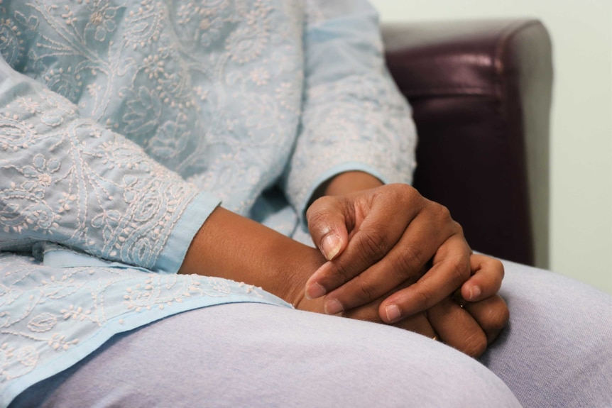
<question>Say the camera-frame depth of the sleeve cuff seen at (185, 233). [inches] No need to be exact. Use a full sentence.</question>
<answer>From the viewpoint of this photo, the sleeve cuff seen at (185, 233) is 31 in away.</answer>
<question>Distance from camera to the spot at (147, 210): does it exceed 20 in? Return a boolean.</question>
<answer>true</answer>
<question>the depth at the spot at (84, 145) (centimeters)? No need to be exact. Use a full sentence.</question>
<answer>The distance from the camera to the spot at (84, 145) is 77 cm.</answer>
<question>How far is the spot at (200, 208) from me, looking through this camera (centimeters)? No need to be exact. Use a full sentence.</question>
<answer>Relative to the camera, the spot at (200, 208) sits at a depth of 79 cm.</answer>
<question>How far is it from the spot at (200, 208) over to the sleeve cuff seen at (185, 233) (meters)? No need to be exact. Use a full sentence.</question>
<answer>The sleeve cuff seen at (185, 233) lies at a distance from the spot at (200, 208) of about 0.03 m.</answer>
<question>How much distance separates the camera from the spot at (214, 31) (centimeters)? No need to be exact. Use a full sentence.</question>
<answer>In this image, the depth of the spot at (214, 31) is roughly 96 cm.</answer>
